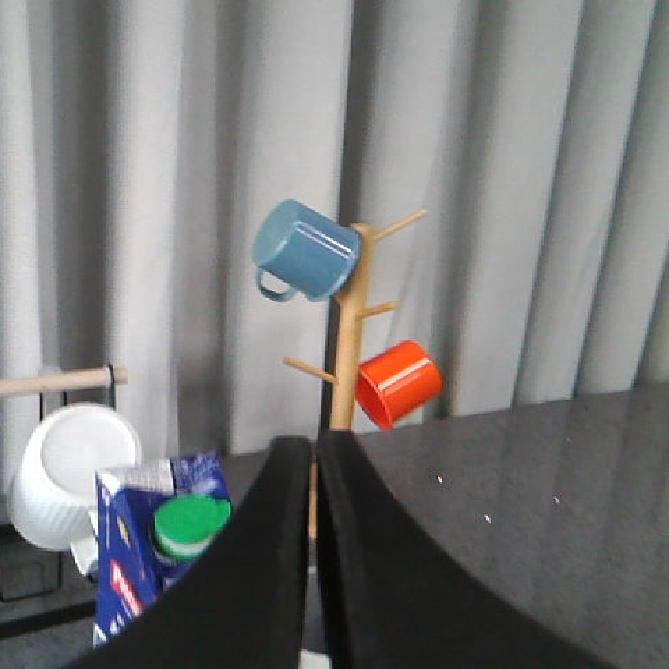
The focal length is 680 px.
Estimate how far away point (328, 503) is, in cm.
9.3
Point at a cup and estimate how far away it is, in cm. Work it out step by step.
Pixel: (303, 247)
Edge pixels: (257, 237), (346, 280)
Size in pixels = sqrt((346 - 257)^2 + (280 - 237)^2) = 99 px
Actual size ≈ 8.8 cm
Distance from the camera = focal length * actual size / size in pixels = 680 * 8.8 / 99 = 60.4 cm
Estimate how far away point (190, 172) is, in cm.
65.5
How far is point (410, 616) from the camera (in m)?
0.065
